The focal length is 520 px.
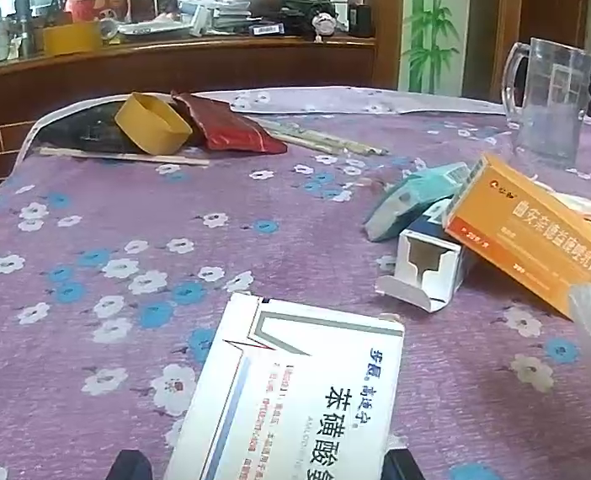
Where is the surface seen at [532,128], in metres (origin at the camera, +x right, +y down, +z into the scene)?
(0.288, -0.145, 0.579)

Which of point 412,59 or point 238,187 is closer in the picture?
point 238,187

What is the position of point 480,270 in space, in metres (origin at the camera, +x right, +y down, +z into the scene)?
(0.120, 0.017, 0.322)

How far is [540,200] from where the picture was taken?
0.257 meters

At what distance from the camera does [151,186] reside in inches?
17.13

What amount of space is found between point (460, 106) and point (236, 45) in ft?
1.261

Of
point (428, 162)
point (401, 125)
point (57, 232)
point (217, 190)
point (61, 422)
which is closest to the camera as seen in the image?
point (61, 422)

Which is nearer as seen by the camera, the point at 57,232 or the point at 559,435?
the point at 559,435

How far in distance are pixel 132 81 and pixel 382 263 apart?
2.237 ft

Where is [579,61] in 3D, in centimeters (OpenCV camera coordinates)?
(33.8, -22.6, 52.9)

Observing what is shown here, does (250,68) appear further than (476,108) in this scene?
Yes

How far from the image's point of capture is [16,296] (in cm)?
27.7

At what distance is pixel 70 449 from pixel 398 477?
14.1cm

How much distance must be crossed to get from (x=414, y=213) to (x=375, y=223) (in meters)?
0.030

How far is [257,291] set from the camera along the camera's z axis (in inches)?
11.27

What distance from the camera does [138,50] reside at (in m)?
0.820

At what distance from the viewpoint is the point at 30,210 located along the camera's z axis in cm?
37.5

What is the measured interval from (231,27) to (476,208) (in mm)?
754

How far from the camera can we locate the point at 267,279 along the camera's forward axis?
0.299 metres

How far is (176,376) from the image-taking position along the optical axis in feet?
0.727

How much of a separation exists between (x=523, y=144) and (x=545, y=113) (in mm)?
51

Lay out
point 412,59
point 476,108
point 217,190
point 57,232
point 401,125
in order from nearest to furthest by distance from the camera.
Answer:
point 57,232, point 217,190, point 401,125, point 476,108, point 412,59

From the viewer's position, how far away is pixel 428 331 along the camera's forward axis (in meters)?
0.261
